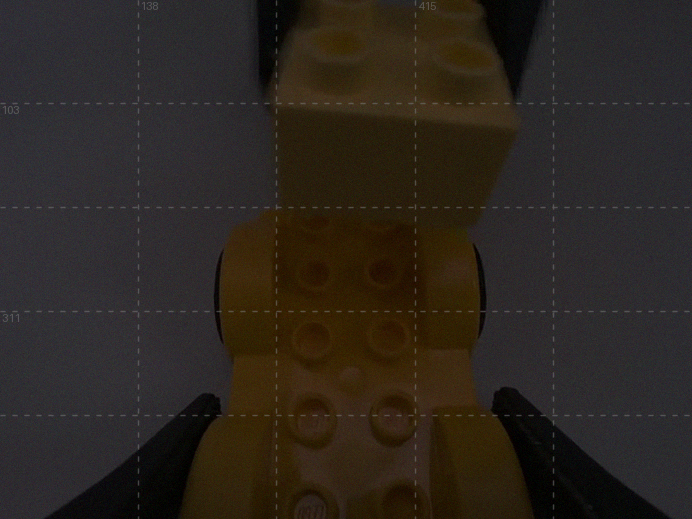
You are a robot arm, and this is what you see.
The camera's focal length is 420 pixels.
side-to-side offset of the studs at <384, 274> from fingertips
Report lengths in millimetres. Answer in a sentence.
The lateral shift required before the jaws line up with the studs at <384, 274> is 6 millimeters to the right.

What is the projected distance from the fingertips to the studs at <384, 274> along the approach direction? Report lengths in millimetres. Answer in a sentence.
Ignoring sideways offset, the studs at <384, 274> are ahead of the fingertips along the tool axis by 19 millimeters.

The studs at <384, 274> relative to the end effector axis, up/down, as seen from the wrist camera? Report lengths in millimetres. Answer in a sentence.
According to the wrist camera, the studs at <384, 274> sit relative to the claw's center line at 26 millimeters up.

